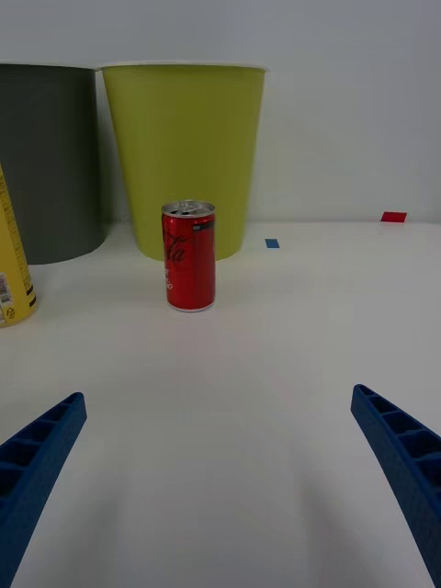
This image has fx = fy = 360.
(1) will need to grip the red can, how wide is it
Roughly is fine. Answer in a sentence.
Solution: A grasp on the red can requires a jaw opening of about 2 inches.
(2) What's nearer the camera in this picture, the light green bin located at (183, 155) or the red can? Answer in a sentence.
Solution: Checking the light green bin located at (183, 155) against the red can, the one with less depth is the red can.
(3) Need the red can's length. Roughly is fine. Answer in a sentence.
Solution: The longest visible dimension of the red can is 4 inches.
